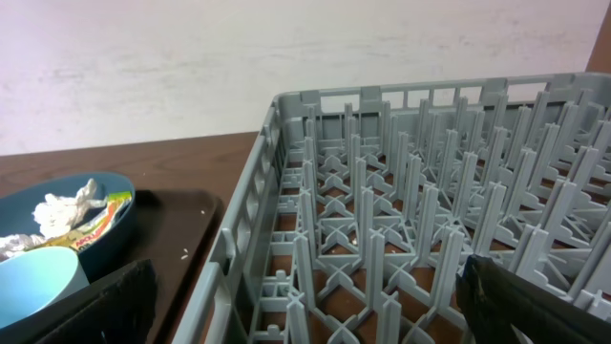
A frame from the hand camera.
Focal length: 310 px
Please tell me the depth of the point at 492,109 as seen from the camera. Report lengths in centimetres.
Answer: ~48.1 cm
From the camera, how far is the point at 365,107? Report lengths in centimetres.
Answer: ~48.8 cm
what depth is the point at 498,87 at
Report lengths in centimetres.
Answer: ~46.5 cm
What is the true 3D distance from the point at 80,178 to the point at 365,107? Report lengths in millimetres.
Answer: ~417 mm
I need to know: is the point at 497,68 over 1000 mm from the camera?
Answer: No
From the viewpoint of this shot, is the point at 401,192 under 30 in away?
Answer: Yes
